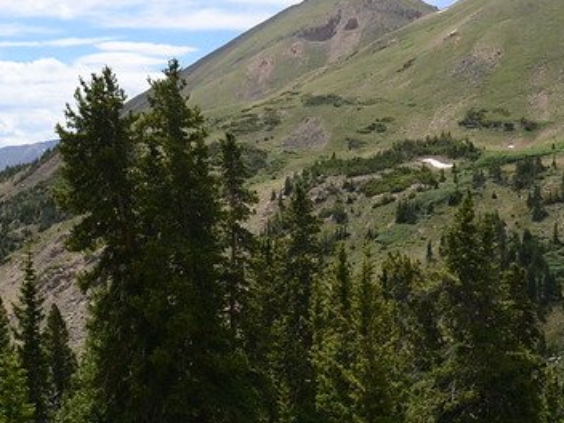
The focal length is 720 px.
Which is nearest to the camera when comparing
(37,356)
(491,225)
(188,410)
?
(188,410)

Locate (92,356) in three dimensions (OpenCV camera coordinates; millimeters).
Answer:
(-8342, 6380, 32657)

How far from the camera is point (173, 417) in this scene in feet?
100

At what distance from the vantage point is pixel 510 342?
112ft

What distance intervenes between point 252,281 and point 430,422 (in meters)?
11.8

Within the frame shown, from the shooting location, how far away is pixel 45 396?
2098 inches

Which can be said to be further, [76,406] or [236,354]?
[76,406]

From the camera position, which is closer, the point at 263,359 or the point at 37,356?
the point at 263,359

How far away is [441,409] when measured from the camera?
34.6 metres

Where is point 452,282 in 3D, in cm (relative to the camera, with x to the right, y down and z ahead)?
(813, 339, 3416)

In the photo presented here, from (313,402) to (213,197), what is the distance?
14881 millimetres

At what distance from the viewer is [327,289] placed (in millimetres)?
44091

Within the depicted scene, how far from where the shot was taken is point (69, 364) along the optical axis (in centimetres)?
8185

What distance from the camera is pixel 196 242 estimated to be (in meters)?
32.5

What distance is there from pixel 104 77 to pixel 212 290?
34.4 feet

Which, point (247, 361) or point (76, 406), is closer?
point (247, 361)

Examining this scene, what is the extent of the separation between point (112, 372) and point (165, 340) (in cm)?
288

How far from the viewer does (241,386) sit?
1235 inches

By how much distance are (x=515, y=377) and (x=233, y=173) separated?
17149mm

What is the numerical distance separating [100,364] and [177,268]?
16.9ft

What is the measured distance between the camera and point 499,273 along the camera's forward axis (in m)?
35.1

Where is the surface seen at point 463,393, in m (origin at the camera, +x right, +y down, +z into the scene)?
(8.49, 8.46, 33.63)

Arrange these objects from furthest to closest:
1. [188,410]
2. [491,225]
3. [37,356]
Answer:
[37,356] > [491,225] > [188,410]
